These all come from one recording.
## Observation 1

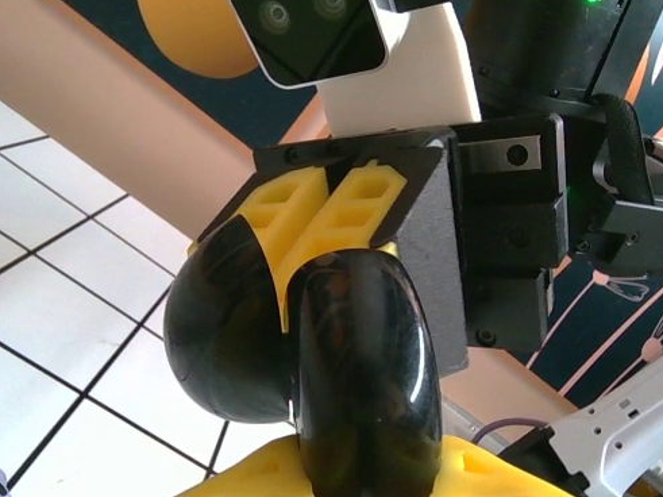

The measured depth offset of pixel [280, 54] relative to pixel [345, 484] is 9.0 cm.
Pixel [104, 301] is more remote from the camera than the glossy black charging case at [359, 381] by 38.3 cm.
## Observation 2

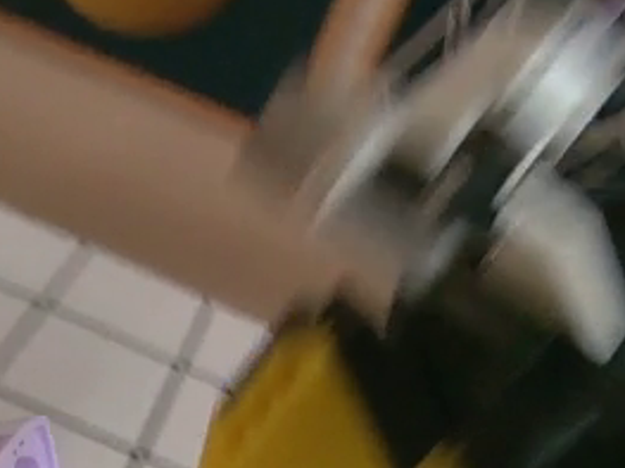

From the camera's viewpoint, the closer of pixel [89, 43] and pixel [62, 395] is pixel [62, 395].
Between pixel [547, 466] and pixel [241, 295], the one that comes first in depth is pixel [547, 466].
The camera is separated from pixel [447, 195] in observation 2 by 18.5 cm.
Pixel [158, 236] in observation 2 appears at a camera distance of 76.3 cm.
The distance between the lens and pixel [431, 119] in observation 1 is 16.7 cm.
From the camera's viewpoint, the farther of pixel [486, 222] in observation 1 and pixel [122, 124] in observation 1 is pixel [122, 124] in observation 1.
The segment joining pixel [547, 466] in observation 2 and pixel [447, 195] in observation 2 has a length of 5.7 cm.
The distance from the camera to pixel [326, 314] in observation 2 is 25.7 cm.
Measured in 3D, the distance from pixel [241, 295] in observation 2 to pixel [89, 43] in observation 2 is 23.0 cm.
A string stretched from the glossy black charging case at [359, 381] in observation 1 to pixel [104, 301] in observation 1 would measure 42.9 cm.
